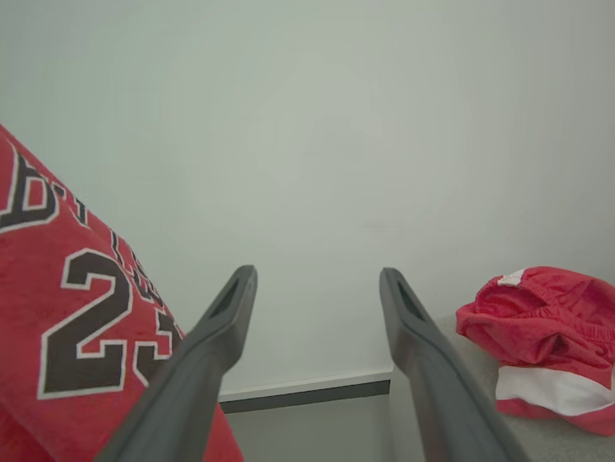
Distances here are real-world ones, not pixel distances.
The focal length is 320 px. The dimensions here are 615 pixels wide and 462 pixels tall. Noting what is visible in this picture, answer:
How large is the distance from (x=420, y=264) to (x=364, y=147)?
0.905 ft

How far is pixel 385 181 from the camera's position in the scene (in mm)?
636

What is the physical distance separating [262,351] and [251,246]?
27.3 centimetres

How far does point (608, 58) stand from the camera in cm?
54.7

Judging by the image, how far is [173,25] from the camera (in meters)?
0.59

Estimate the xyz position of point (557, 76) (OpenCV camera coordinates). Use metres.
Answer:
(0.460, -0.286, 0.564)

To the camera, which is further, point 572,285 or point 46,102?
point 46,102

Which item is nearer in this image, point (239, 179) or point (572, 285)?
point (572, 285)

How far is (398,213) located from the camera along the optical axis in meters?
0.65

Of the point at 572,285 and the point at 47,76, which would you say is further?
the point at 47,76

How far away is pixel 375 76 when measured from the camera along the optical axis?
1.942 feet

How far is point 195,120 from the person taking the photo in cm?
63.4

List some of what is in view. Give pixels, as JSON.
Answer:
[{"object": "jersey", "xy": [41, 289]}]

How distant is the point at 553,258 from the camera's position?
25.50 inches

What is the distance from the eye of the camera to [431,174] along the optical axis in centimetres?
62.7

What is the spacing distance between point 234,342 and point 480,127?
26.08 inches

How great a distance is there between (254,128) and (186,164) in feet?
0.52

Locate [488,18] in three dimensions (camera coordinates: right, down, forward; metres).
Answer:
(0.318, -0.376, 0.553)
